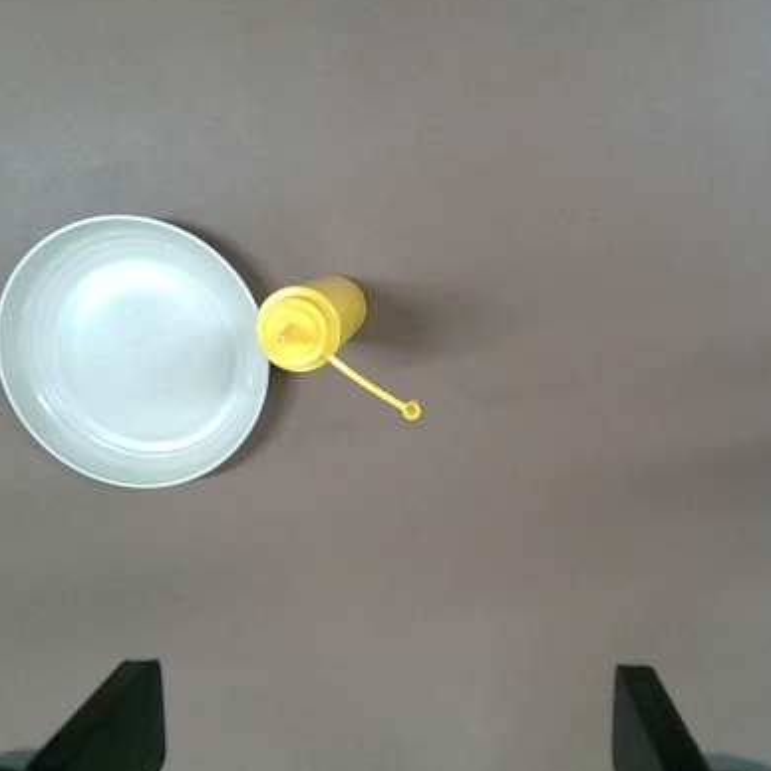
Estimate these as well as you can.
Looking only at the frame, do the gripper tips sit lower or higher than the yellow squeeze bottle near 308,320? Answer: Lower.
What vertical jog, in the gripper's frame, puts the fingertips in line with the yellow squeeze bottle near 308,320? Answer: Up 74 millimeters.
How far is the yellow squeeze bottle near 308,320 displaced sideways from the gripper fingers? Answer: Left 64 millimeters.
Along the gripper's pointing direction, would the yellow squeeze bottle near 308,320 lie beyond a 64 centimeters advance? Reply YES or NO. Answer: NO.
